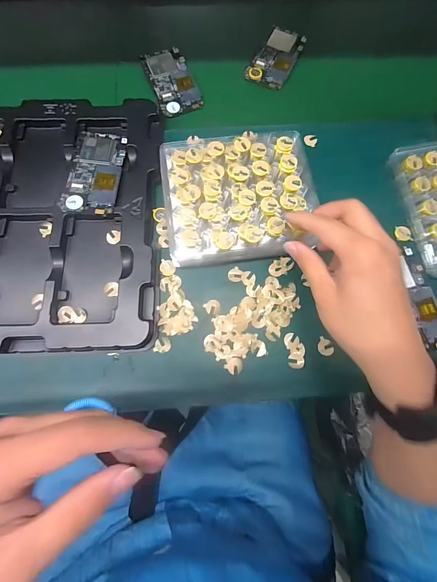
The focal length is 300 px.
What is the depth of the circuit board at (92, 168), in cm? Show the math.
Edges: (99, 132), (83, 212)
Physical span ≈ 10.5 cm
Span in pixels = √((99 − 83)² + (212 − 132)²) = 82 px
Distance = focal length × physical span / span in pixels = 300 × 10.5 / 82 = 38.4 cm
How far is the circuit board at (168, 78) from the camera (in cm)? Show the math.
Edges: (160, 51), (186, 113)
Physical span ≈ 10.4 cm
Span in pixels = √((186 − 160)² + (113 − 51)²) = 67 px
Distance = focal length × physical span / span in pixels = 300 × 10.4 / 67 = 46.6 cm
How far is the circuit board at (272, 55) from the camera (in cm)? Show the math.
Edges: (288, 30), (261, 85)
Physical span ≈ 9.9 cm
Span in pixels = √((288 − 261)² + (85 − 30)²) = 61 px
Distance = focal length × physical span / span in pixels = 300 × 9.9 / 61 = 48.7 cm
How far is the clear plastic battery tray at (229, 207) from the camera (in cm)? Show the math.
Edges: (164, 200), (318, 201)
Physical span ≈ 18.7 cm
Span in pixels = √((318 − 164)² + (201 − 200)²) = 154 px
Distance = focal length × physical span / span in pixels = 300 × 18.7 / 154 = 36.4 cm
